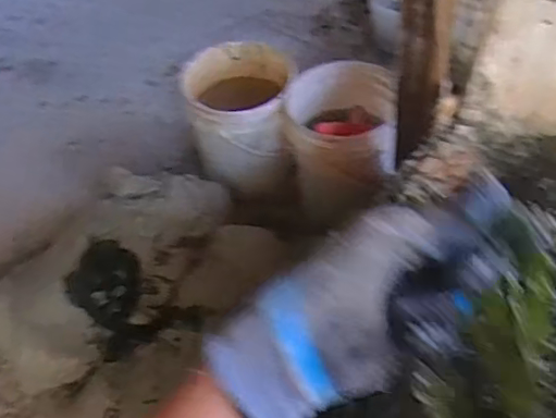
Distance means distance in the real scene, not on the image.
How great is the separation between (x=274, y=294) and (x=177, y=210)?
4.182 feet

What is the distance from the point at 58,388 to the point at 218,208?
595mm

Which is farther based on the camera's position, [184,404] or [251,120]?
[251,120]

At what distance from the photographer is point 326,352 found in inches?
12.24

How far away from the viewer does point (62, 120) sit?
215.8 centimetres

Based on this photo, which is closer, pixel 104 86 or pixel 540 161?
pixel 540 161

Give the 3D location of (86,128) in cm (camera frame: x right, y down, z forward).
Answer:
(-66.3, -27.7, 212.1)

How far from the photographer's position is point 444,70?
3.214ft

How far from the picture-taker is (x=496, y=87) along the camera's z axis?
95.2cm

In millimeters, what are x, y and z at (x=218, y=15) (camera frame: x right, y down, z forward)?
(-269, -869, 2760)

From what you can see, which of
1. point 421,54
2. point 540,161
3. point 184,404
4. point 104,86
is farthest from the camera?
point 104,86

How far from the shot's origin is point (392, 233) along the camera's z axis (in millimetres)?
314

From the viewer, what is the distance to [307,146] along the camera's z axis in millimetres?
1586

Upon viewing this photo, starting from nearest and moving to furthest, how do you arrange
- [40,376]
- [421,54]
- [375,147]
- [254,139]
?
[421,54] < [40,376] < [375,147] < [254,139]

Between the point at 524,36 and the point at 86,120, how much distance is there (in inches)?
63.51

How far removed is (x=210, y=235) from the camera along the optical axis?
5.233 feet

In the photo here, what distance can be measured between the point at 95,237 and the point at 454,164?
0.849 meters

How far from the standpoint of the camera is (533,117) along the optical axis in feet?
3.077

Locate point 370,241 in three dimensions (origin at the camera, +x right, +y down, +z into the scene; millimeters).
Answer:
(45, 16, 305)

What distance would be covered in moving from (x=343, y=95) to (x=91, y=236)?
776mm

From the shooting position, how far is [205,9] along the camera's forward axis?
2755 millimetres

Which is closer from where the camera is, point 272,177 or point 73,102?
point 272,177

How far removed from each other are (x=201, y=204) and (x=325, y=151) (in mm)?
354
